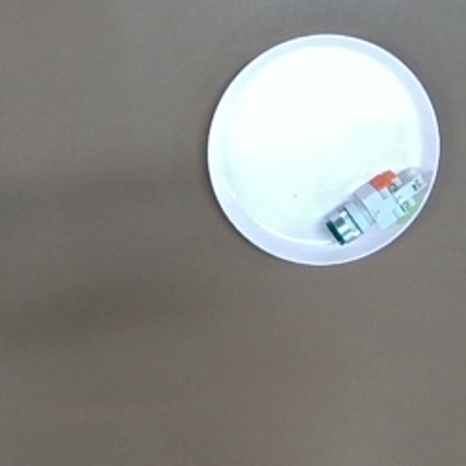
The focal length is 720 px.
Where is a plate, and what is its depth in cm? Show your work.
Position in the image: (327, 112)
Edge pixels: (208, 149), (439, 149)
Apparent span = 439 - 208 = 231 px
True span ≈ 18.5 cm
Depth = focal length × true span / apparent span = 720 × 18.5 / 231 = 57.7 cm
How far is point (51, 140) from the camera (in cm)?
59.3
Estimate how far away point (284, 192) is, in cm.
59.5
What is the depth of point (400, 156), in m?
0.59
